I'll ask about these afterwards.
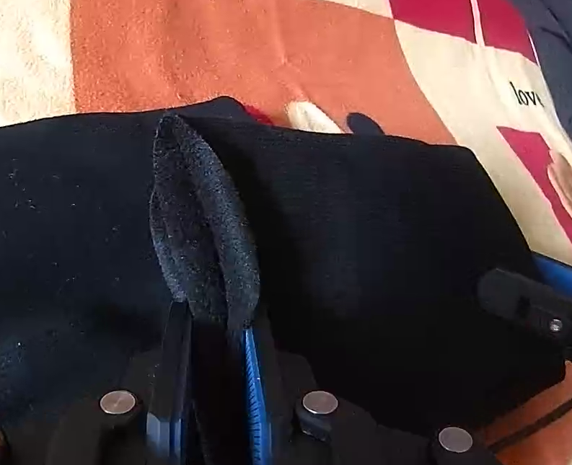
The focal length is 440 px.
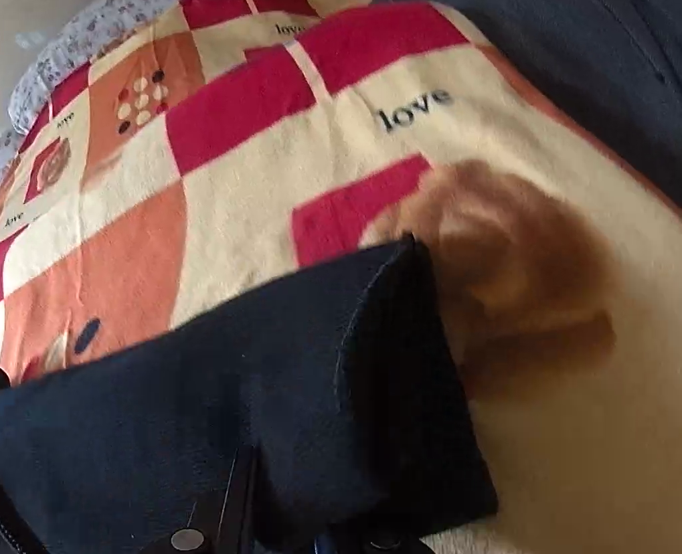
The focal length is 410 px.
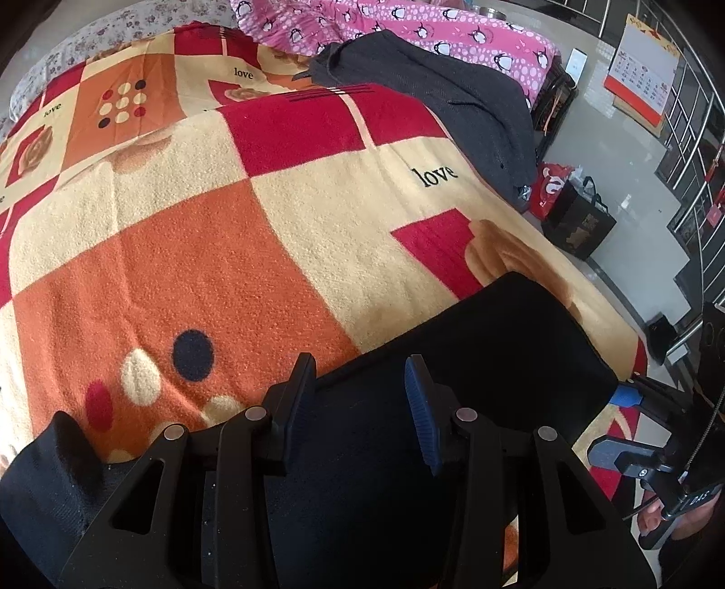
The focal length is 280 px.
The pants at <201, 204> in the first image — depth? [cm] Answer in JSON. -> {"answer_cm": 12.1}
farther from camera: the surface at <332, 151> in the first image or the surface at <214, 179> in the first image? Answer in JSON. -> {"answer": "surface at <332, 151> in the first image"}
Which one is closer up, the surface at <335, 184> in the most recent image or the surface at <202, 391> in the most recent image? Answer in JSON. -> {"answer": "surface at <202, 391> in the most recent image"}
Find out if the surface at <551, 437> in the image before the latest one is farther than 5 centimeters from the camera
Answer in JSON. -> {"answer": true}
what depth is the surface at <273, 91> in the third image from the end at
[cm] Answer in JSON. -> {"answer_cm": 24.2}
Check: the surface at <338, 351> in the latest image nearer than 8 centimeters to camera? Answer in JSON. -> {"answer": false}
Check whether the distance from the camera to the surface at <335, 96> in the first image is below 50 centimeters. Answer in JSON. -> {"answer": true}
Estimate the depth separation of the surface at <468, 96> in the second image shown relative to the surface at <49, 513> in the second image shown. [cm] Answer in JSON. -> {"answer_cm": 12.3}
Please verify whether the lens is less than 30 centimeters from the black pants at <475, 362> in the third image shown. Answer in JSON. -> {"answer": true}
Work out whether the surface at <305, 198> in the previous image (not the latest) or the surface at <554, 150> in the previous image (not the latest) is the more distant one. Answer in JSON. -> {"answer": "surface at <305, 198> in the previous image (not the latest)"}
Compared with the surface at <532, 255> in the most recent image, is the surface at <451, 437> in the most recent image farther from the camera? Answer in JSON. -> {"answer": false}
